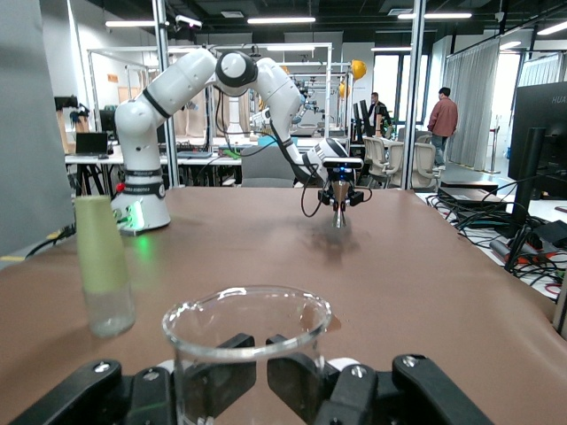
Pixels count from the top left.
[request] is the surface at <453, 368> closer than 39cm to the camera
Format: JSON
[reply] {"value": false}
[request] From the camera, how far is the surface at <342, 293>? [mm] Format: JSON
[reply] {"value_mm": 711}
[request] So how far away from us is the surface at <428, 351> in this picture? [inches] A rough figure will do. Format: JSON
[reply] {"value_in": 21}
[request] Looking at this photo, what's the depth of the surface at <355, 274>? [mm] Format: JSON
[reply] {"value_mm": 792}
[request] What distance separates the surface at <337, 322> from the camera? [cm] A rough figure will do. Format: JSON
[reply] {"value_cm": 61}
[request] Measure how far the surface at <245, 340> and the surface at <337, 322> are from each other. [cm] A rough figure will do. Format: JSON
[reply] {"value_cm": 52}
